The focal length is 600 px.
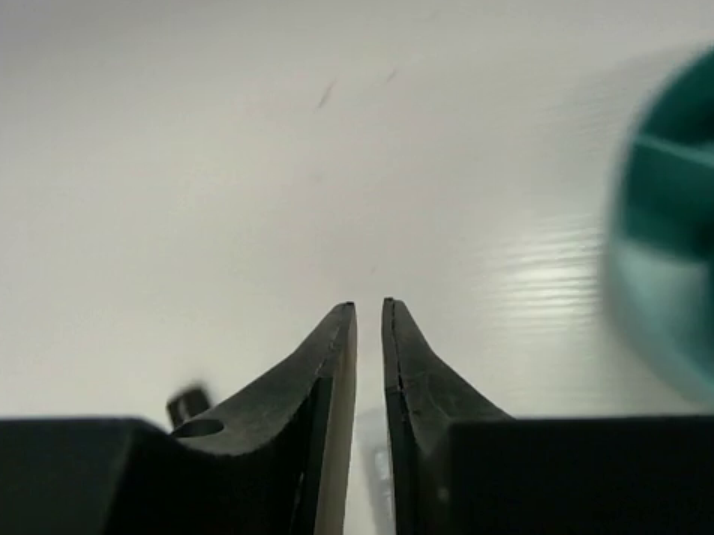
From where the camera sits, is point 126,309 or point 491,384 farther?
point 126,309

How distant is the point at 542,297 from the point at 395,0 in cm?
20.4

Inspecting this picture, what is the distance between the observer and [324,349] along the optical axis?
115 mm

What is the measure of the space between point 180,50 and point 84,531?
0.412 meters

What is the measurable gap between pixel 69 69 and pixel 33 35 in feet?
0.182

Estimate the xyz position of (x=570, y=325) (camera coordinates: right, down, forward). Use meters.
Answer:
(0.103, 0.028, 0.280)

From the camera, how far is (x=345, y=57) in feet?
1.174

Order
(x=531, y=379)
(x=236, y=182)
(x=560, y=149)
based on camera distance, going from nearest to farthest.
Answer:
1. (x=531, y=379)
2. (x=560, y=149)
3. (x=236, y=182)

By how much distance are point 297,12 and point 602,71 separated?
0.194m

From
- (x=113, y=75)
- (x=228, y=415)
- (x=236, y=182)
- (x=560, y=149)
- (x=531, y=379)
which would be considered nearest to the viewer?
(x=228, y=415)

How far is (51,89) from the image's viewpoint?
0.430 m

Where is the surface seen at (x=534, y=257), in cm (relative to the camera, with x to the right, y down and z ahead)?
(8.9, -0.5, 29.4)

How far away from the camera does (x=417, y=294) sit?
30.8cm

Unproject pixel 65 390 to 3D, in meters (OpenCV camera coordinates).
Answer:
(-0.172, 0.072, 0.362)

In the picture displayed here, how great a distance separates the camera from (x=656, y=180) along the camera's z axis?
24.2 cm

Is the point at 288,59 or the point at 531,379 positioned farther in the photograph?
the point at 288,59

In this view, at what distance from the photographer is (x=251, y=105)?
1.218ft

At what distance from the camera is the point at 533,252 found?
29.4 centimetres

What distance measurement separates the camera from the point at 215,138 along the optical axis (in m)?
0.374

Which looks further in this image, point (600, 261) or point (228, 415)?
point (600, 261)

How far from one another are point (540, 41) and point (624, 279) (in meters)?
0.142

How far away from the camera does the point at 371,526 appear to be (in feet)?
0.946

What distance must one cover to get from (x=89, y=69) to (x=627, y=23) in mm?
357
